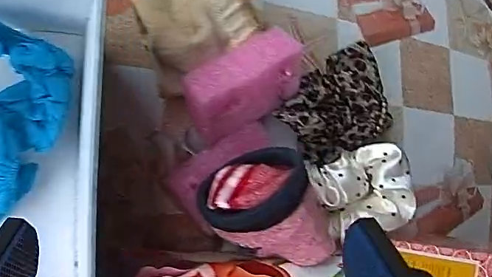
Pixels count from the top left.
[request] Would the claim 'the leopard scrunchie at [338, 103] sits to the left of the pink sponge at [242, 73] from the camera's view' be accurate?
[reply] No.
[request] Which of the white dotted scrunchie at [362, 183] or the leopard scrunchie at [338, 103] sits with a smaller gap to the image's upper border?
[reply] The leopard scrunchie.
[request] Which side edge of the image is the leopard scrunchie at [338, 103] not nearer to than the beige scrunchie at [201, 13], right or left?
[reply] Left.
